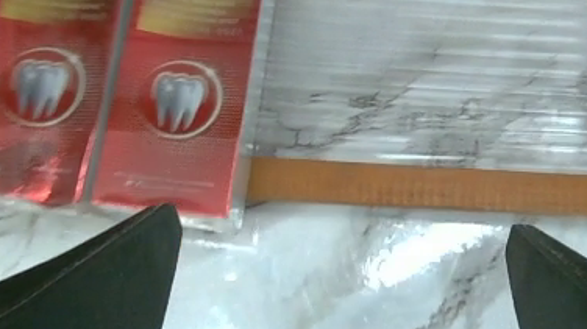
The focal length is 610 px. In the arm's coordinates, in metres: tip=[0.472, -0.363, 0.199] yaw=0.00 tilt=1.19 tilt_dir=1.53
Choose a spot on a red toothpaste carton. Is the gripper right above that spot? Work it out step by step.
Red toothpaste carton: pixel (178, 102)
Where the gripper would land: (316, 300)
Gap right in the picture ~ -0.061 m
Gap up in the picture ~ 0.074 m
Picture right, in the arm's axes = (cos(yaw), sin(yaw)) = (cos(0.00), sin(0.00)) = (1.000, 0.000)
Picture up, in the arm's axes = (-sin(yaw), cos(yaw)) = (0.000, 1.000)
Move = gap right * picture right + gap up * picture up = -0.061 * (1.000, 0.000) + 0.074 * (0.000, 1.000) = (-0.061, 0.074) m
New position = tip + move = (0.472, -0.363) + (-0.061, 0.074) = (0.411, -0.289) m
Length of the move = sqrt((-0.061)**2 + 0.074**2) = 0.096 m
Lined up (within 0.02 m)? 0.096 >= 0.02, so no
